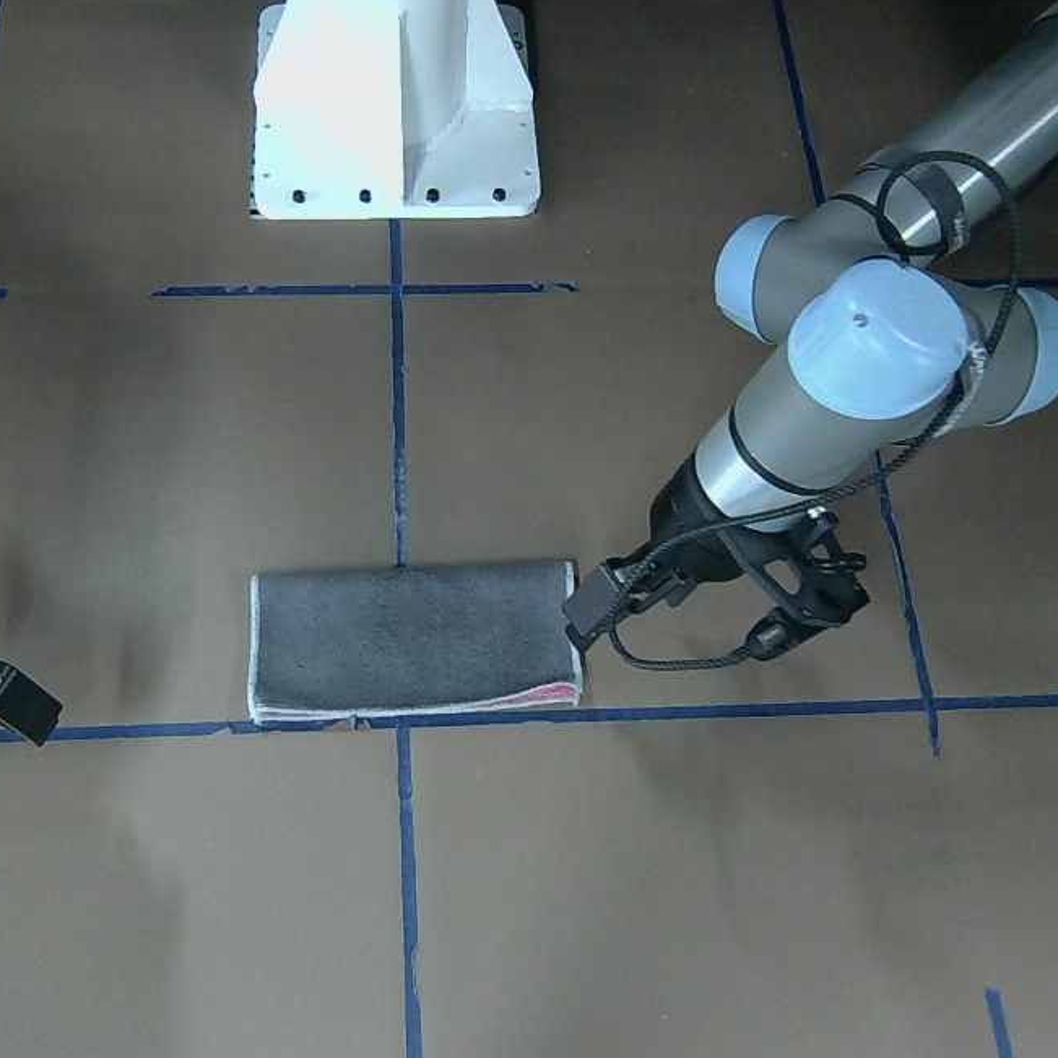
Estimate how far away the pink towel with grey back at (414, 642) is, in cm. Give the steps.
Real size ≈ 11.4 cm
Edge pixels: (411, 569), (417, 715)
Size in pixels = sqrt((417 - 411)^2 + (715 - 569)^2) = 146 px
Focal length ≈ 1120 px
Depth = focal length * real size / size in pixels = 1120 * 11.4 / 146 = 87.5 cm
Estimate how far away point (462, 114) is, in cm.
105.1
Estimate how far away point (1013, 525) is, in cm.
92.4
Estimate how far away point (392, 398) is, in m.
0.955
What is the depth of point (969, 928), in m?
0.786
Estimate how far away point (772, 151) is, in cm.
107.9
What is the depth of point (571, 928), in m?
0.780
